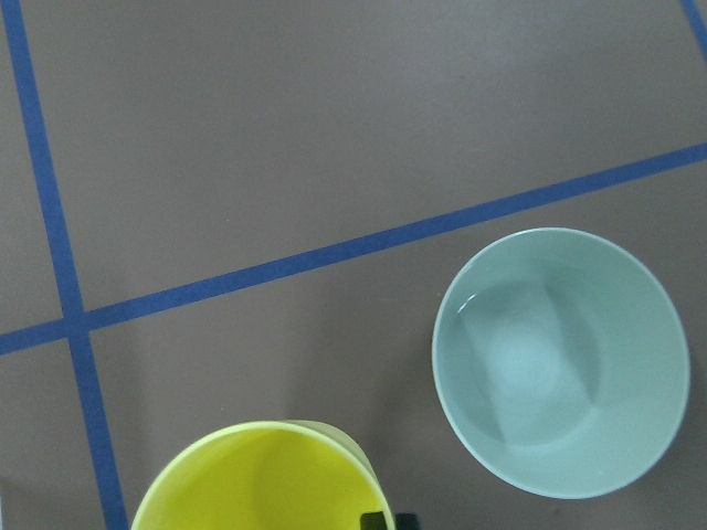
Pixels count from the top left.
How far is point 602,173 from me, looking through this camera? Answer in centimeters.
Around 29.6 centimeters.
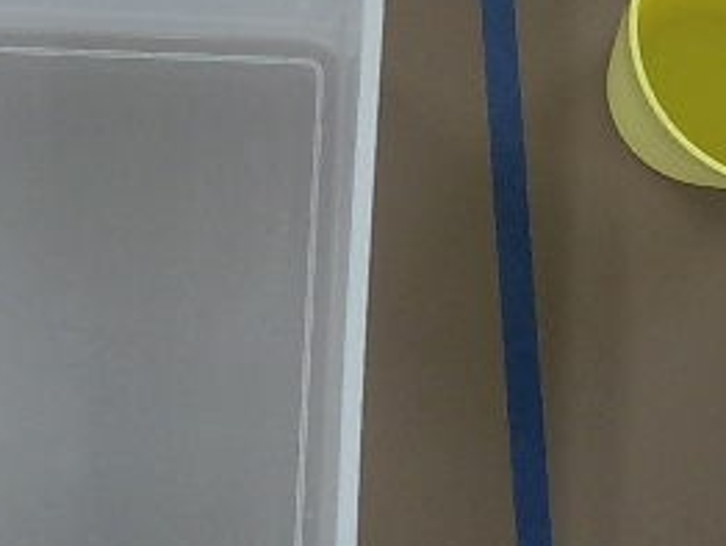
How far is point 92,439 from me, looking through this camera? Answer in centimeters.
Around 37.4 centimeters.
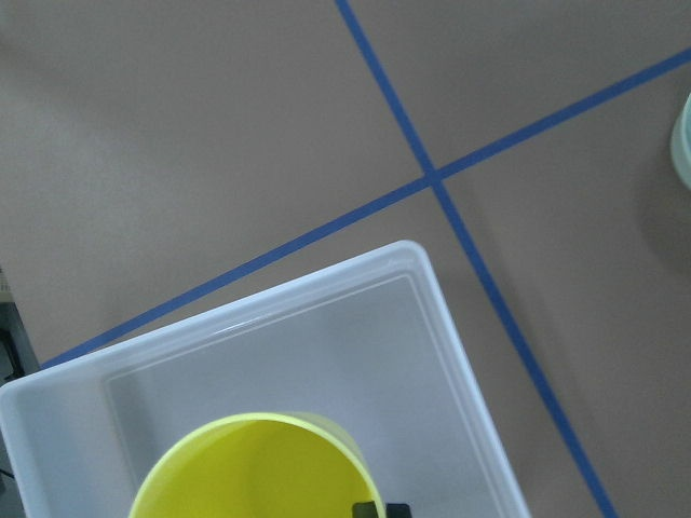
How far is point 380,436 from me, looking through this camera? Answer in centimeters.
Around 40.3 centimeters.
